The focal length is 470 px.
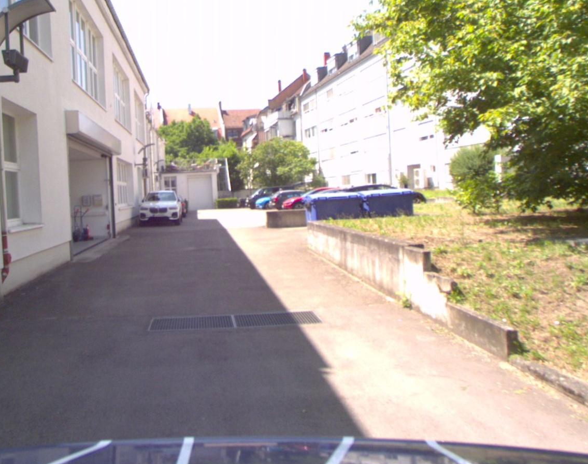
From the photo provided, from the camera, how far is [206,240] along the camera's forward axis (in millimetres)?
15677

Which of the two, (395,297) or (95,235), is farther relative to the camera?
(95,235)

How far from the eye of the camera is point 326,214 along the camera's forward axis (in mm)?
11907

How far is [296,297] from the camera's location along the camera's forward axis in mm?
7535

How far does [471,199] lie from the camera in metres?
9.14

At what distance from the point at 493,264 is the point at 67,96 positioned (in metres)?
10.0

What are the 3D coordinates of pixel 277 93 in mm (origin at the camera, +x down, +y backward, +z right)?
(-21286, -72328, -2896)

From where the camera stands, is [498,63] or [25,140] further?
[25,140]

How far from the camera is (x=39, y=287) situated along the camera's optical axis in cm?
833

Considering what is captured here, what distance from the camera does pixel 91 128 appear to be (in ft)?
39.9

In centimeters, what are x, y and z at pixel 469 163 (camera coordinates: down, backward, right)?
(-320, -2371, 766)

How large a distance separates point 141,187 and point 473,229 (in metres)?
20.7

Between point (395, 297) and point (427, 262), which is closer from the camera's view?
point (427, 262)

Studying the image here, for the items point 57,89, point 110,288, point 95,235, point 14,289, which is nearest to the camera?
point 14,289

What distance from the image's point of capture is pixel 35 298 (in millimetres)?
7509

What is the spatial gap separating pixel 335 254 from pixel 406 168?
30300mm

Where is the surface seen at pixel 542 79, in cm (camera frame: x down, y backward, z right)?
(-210, -721, 325)

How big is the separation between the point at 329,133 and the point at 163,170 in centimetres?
1825

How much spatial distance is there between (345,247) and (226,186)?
145ft

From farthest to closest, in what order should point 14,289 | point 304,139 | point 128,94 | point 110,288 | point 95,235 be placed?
point 304,139, point 128,94, point 95,235, point 110,288, point 14,289

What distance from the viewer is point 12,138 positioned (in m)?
8.35

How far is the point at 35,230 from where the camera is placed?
8678mm

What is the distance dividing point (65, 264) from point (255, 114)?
69.3 m
